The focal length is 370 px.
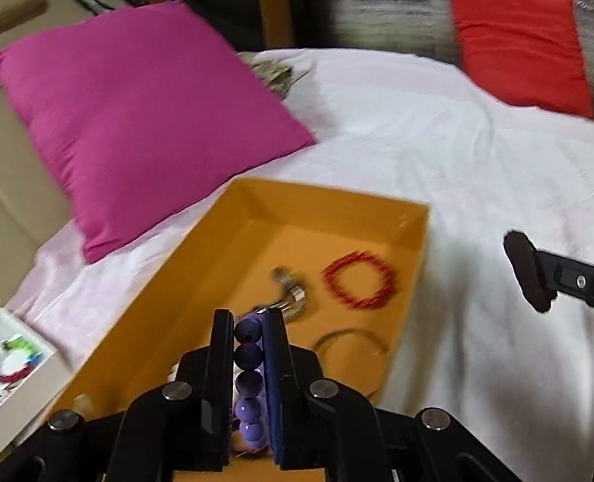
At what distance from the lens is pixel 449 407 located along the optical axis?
231 mm

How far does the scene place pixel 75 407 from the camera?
0.22 m

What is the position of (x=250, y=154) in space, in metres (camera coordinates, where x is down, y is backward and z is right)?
(-0.123, -0.508, -0.064)

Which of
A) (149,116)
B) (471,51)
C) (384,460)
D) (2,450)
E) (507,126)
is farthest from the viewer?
(471,51)

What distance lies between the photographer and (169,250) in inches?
15.55

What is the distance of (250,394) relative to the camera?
11.0cm

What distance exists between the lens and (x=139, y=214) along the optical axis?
0.41 metres

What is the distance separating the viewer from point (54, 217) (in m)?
0.41

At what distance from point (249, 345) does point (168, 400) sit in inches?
1.63

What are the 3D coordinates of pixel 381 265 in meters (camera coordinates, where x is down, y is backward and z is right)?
(0.023, -0.335, 0.079)

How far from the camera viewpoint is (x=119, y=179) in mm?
384

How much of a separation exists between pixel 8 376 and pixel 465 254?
0.48 metres

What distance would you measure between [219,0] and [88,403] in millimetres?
999

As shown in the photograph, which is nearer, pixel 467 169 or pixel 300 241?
pixel 300 241

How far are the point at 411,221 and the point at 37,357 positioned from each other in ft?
1.27

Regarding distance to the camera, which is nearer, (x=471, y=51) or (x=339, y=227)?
(x=339, y=227)

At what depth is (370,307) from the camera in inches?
12.14

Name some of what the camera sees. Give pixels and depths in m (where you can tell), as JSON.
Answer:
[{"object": "thin hoop", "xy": [350, 342]}, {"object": "red bracelet", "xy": [359, 281]}, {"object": "orange tray", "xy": [410, 234], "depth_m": 0.333}, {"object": "white sheet", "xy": [480, 150], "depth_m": 0.508}, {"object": "purple bead bracelet", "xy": [249, 382]}]
